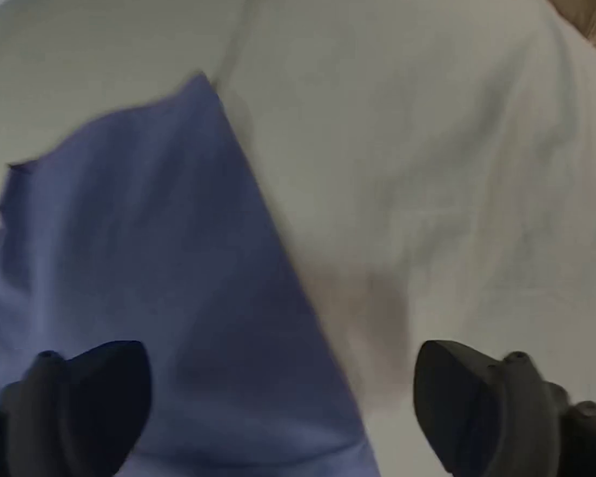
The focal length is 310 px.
1. Please compare the spot at pixel (504, 264) and the spot at pixel (110, 38) and say which is nearer to the camera.
spot at pixel (504, 264)
2. Please compare the spot at pixel (206, 201) and the spot at pixel (167, 352) and say which is nearer to the camera.
spot at pixel (167, 352)
3. Please compare the spot at pixel (500, 232) and the spot at pixel (21, 103) and say which is nearer to the camera.
spot at pixel (500, 232)
4. Give me the direct distance from the spot at pixel (21, 103) to the spot at pixel (500, 232). (Unit: m)
0.371
5. What's the range from the camera to the spot at pixel (254, 223) (m)?
0.133
6. How far apart, point to point, are the spot at pixel (504, 264) and the spot at pixel (110, 38) (m)?
0.333
7. In three-dimensional space, how far apart are the spot at pixel (167, 352) and the spot at pixel (206, 201) (m)?
0.069
